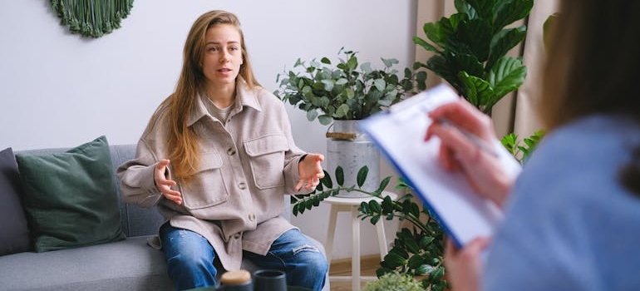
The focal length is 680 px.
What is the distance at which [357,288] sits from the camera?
292cm

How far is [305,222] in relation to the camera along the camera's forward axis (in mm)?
3332

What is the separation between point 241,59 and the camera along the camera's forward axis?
7.88 ft

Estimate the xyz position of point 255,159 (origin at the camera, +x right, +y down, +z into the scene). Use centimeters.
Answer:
(-22, 5, 234)

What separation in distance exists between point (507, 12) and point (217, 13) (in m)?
1.11

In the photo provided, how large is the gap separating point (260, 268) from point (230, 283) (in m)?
0.86

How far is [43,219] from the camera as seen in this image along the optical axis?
2.27 m

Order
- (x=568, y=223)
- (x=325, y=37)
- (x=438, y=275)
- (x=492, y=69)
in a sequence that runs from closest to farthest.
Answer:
(x=568, y=223), (x=438, y=275), (x=492, y=69), (x=325, y=37)

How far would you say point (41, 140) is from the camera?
268cm

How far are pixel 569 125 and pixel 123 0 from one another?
8.23 ft

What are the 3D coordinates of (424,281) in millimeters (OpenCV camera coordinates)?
(320, 417, 2096)

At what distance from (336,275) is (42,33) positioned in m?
1.74

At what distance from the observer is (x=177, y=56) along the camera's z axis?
2906 mm

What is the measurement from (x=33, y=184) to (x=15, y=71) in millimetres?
562

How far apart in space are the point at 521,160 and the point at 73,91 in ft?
5.79

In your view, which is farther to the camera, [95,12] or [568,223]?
[95,12]

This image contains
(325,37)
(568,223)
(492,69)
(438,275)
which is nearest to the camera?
(568,223)

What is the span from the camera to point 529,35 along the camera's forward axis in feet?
9.30

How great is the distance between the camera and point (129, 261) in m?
2.15

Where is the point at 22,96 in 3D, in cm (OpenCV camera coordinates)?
(-114, -19, 261)

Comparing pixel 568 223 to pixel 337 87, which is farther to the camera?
pixel 337 87

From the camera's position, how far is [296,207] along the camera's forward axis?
8.36 feet

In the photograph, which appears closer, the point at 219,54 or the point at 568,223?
the point at 568,223
